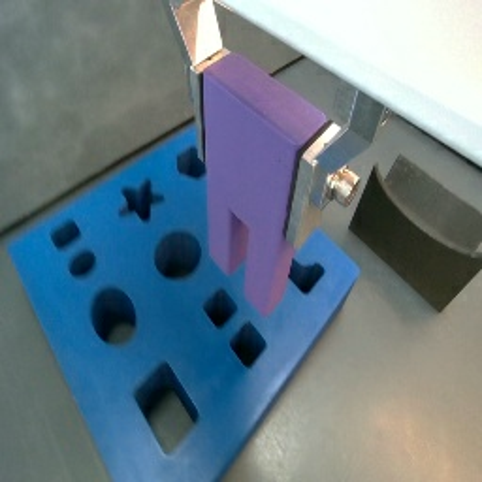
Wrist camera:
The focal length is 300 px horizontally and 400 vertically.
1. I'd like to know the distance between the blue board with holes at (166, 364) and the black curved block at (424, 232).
10.4 in.
